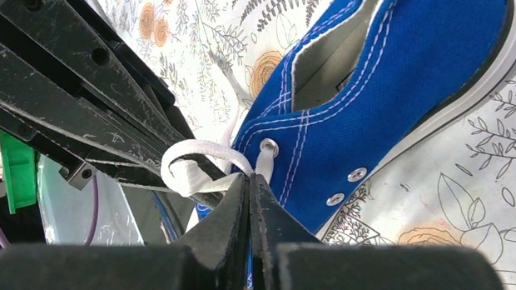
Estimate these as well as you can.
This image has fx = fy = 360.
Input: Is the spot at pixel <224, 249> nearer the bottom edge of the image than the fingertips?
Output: yes
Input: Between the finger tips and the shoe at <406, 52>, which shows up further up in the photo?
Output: the shoe at <406, 52>
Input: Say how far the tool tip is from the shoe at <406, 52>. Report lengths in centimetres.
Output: 7.6 centimetres
